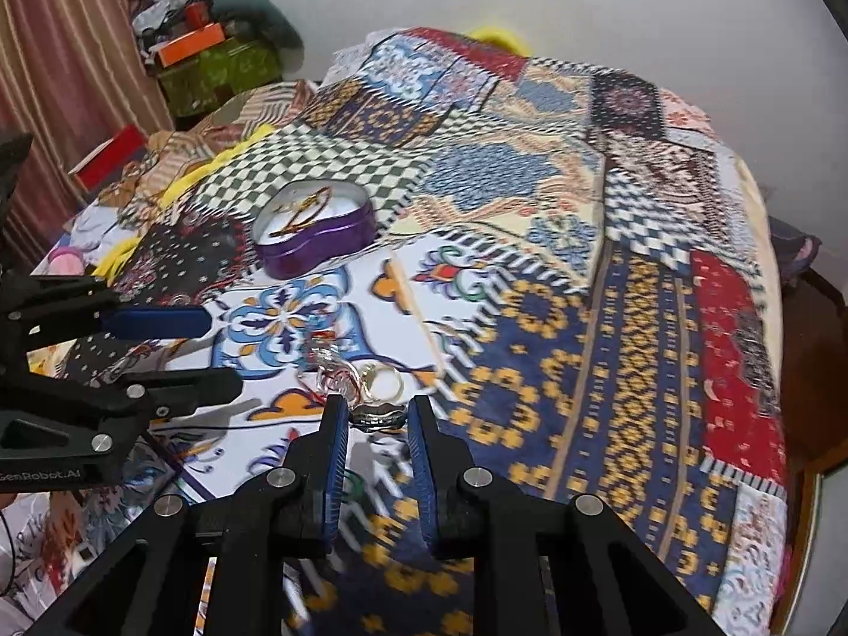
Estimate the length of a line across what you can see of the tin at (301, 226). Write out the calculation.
Real size ≈ 9.4 cm
Opposite edges: (254, 246), (369, 198)
Size in the image = √((369 - 254)² + (246 - 198)²) = 125 px
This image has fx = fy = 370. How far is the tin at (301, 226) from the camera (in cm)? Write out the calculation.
Depth = focal length · real size / size in the image = 370 · 9.4 / 125 = 27.8 cm
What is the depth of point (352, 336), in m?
0.195
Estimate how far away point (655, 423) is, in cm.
14.6
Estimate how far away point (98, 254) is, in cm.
61.0
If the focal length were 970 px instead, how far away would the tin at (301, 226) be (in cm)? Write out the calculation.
Depth = focal length · real size / size in the image = 970 · 9.4 / 125 = 72.9 cm
